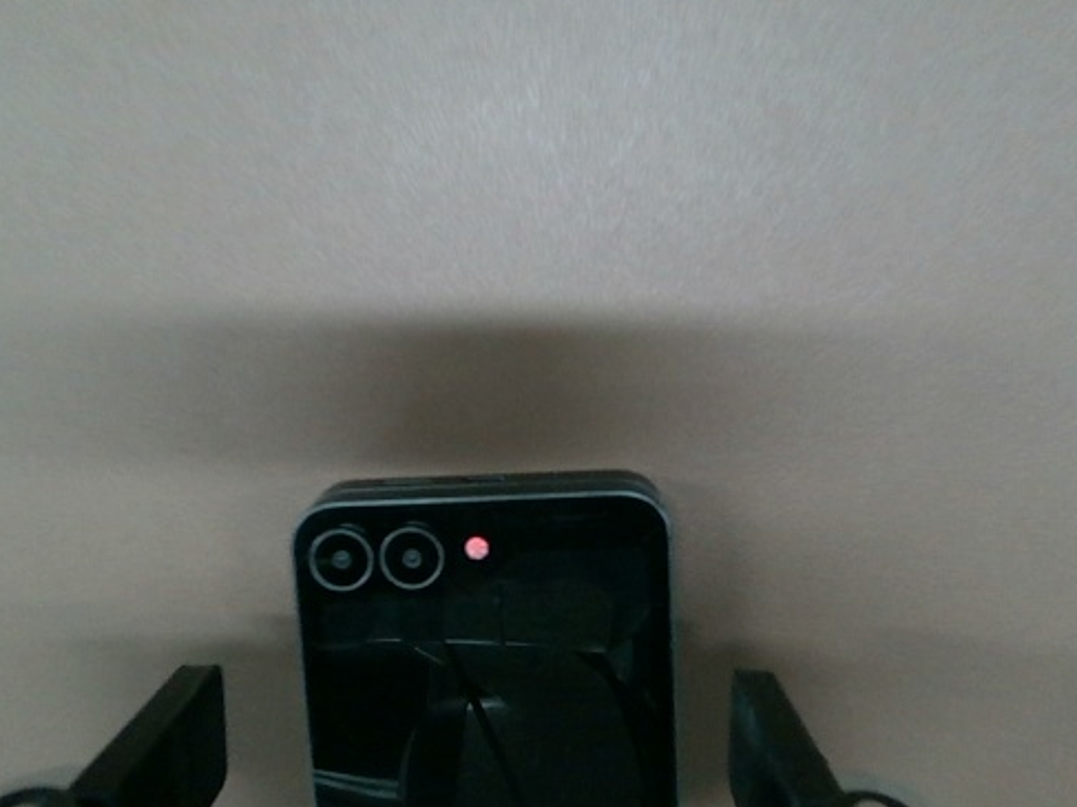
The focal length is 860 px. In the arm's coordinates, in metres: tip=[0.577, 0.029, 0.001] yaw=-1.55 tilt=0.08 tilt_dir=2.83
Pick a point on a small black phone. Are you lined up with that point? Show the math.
Small black phone: pixel (487, 688)
Spot straight below the gripper: (479, 689)
Offset right in the image ≈ 0.003 m
Offset up in the image ≈ 0.011 m
Image right, in the arm's axes = (cos(yaw), sin(yaw)) = (cos(-1.55), sin(-1.55)) = (0.021, -1.000)
Image up, in the arm's axes = (-sin(yaw), cos(yaw)) = (1.000, 0.021)
Move = offset right * image right + offset up * image up = 0.003 * (0.021, -1.000) + 0.011 * (1.000, 0.021) = (0.011, -0.003) m
Goal = tip + move = (0.577, 0.029) + (0.011, -0.003) = (0.588, 0.026) m
Length of the move = sqrt(0.011^2 + (-0.003)^2) = 0.011 m
Lined up (within 0.02 m)? 0.011 < 0.02, so yes
